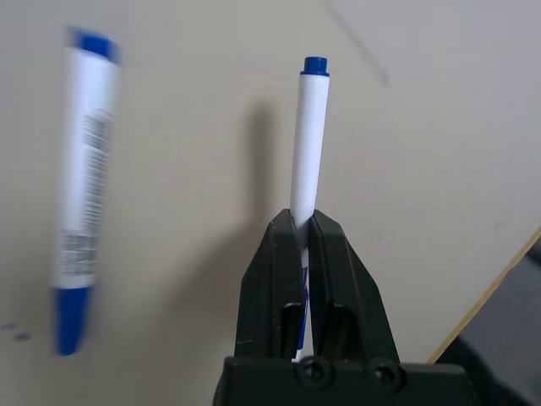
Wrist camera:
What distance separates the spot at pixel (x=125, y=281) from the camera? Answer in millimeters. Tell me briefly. Somewhere near 154 mm.
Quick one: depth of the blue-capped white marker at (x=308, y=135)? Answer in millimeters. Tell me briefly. Roughly 107 mm from the viewpoint.
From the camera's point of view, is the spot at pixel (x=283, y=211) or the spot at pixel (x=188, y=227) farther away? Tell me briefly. Looks like the spot at pixel (x=188, y=227).
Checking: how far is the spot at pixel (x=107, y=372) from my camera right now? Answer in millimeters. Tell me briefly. About 161 mm.
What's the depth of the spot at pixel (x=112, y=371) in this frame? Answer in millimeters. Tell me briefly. Estimated at 161 mm.
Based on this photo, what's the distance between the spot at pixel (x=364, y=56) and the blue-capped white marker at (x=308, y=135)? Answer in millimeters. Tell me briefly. About 61 mm, straight-line.
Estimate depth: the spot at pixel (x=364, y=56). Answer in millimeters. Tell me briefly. Maybe 141 mm.
